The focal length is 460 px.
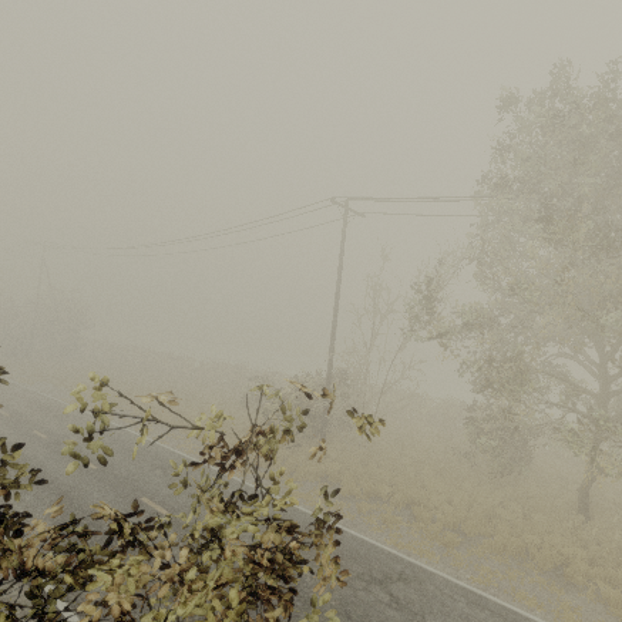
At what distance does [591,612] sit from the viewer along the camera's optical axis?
10.3 m

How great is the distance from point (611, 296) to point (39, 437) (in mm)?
22854

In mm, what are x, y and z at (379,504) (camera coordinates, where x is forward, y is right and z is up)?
(15624, 2405, -6848)

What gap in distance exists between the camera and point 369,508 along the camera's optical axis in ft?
50.4

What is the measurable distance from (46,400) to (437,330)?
965 inches

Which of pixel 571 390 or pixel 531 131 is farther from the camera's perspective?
pixel 571 390

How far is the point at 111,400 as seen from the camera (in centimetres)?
2931

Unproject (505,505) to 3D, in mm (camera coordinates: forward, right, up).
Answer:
(16721, 7375, -7432)

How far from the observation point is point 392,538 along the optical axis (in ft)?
42.6

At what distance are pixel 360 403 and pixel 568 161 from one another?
13181 mm

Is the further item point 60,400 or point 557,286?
point 60,400

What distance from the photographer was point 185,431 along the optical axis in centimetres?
2332

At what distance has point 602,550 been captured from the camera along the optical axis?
1232 centimetres

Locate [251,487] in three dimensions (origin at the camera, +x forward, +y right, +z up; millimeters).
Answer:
(16245, -2147, -6445)

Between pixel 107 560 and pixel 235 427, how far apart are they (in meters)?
20.1

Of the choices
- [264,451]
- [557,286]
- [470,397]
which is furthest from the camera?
[470,397]

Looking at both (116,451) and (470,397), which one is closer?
(116,451)

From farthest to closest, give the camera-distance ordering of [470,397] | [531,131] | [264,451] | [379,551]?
[470,397], [531,131], [379,551], [264,451]

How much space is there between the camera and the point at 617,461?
38.7 feet
